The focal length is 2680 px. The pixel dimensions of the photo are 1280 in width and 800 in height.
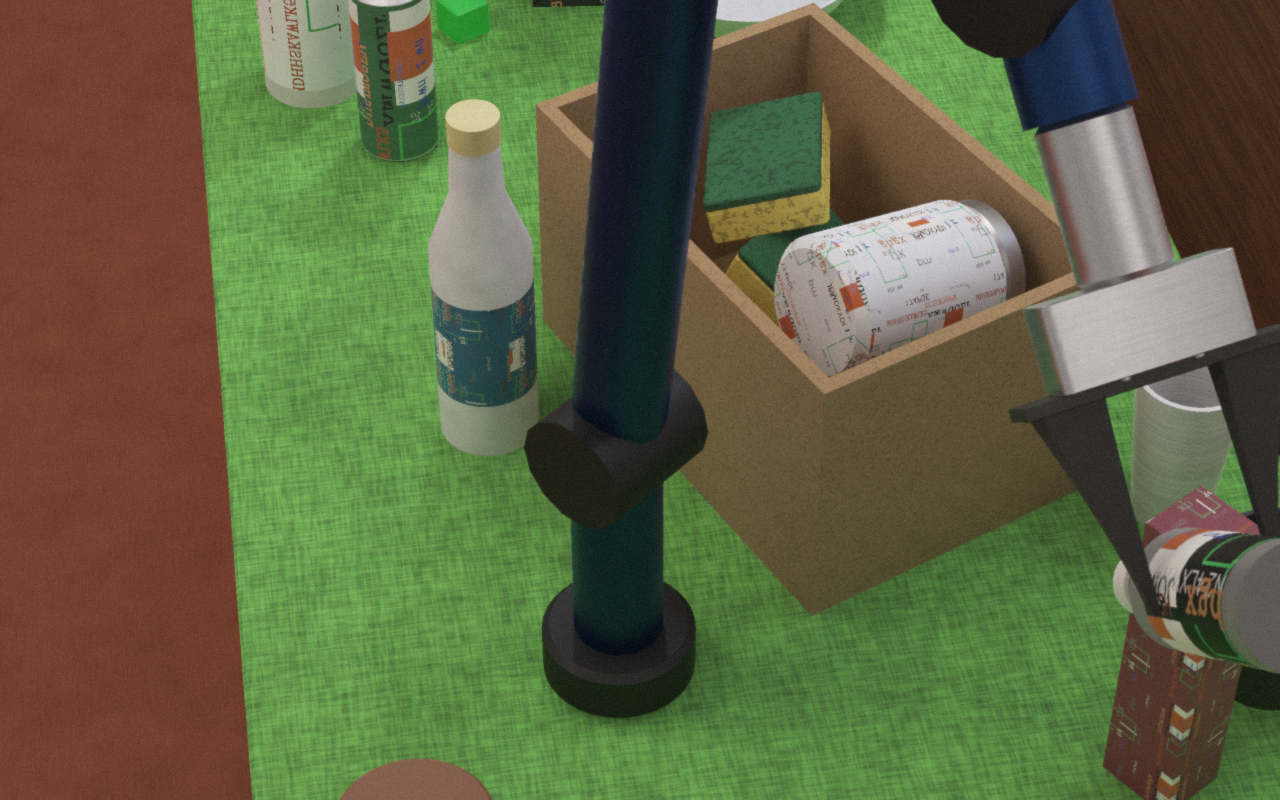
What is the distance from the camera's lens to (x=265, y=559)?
1547 millimetres

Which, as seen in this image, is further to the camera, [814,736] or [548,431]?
[814,736]

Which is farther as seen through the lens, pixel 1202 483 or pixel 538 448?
pixel 1202 483

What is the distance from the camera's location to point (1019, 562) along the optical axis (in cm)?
154.3

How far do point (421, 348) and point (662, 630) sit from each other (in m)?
0.312

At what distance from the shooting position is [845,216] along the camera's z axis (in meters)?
1.708

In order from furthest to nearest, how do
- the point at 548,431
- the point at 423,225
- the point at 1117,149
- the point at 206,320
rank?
1. the point at 206,320
2. the point at 423,225
3. the point at 548,431
4. the point at 1117,149

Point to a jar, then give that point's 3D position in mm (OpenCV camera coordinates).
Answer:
(894,280), at (139, -65, 1465)

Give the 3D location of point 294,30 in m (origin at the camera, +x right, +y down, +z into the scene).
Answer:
(-0.235, -0.252, 1.825)

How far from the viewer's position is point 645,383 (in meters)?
1.307

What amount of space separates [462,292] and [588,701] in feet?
0.814

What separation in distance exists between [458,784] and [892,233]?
0.420 m

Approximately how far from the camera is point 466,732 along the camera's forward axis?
145.0cm

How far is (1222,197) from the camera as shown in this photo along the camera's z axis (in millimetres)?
2218

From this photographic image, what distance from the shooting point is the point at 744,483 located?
5.004 ft

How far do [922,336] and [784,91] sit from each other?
262mm

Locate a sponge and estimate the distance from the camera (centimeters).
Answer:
[768,168], 157.0 centimeters

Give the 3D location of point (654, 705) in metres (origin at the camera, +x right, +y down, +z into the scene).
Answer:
(0.008, 0.166, 1.452)

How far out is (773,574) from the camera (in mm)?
1537
